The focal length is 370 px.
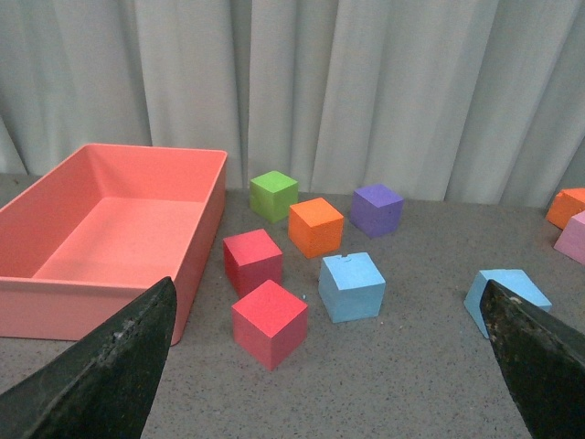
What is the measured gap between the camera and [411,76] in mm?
596

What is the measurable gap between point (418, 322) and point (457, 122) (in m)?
0.373

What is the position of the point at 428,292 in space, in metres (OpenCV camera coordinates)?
(0.189, 0.093, 0.506)

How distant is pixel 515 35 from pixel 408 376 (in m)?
0.542

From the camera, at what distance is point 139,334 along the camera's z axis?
78mm

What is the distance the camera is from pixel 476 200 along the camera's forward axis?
2.371ft

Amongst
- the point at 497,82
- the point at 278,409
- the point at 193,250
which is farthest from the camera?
the point at 497,82

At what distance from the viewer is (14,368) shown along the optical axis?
1.227 feet

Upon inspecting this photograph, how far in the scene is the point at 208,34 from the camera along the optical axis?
570mm

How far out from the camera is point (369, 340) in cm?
43.0

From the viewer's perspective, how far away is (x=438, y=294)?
0.502 meters

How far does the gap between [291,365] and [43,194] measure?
41.1 cm

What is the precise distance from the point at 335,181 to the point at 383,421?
448mm

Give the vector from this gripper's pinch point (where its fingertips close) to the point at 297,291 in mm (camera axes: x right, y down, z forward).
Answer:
(-3, 71, 391)

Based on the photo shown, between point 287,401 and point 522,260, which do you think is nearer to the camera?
point 287,401

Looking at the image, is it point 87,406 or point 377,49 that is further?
point 377,49

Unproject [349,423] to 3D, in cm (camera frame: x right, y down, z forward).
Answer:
(5.5, 18.9, 34.5)

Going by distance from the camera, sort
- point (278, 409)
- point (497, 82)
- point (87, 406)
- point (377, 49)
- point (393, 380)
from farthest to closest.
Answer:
point (497, 82)
point (377, 49)
point (393, 380)
point (278, 409)
point (87, 406)

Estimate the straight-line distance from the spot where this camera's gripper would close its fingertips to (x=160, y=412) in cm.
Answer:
32.0

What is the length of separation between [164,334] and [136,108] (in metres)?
0.664

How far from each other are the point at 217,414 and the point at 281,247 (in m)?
0.275

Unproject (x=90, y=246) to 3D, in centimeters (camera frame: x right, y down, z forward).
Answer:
(-30.3, 3.2, 54.6)

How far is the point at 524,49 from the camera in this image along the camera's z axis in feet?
1.875

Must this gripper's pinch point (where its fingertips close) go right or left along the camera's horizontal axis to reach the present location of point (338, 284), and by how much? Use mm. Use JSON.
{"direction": "right", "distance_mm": 43}

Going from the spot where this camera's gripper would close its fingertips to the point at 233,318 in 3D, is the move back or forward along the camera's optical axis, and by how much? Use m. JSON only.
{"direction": "forward", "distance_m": 0.292}

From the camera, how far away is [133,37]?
59.9 centimetres

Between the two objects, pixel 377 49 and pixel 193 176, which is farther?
pixel 193 176
